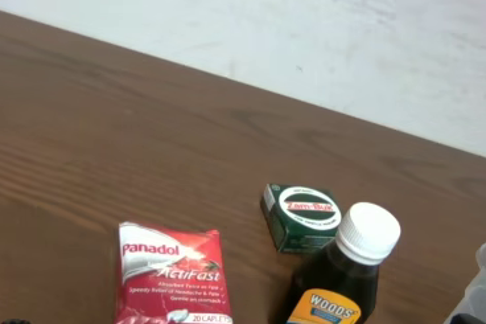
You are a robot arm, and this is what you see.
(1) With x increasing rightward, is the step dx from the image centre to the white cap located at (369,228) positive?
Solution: yes
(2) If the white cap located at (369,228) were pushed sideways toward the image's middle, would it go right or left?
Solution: left
